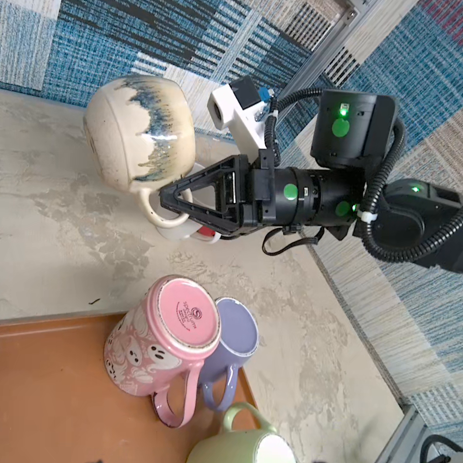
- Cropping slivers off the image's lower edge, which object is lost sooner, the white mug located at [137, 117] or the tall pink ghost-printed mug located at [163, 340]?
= the tall pink ghost-printed mug
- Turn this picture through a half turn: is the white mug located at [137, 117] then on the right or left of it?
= right
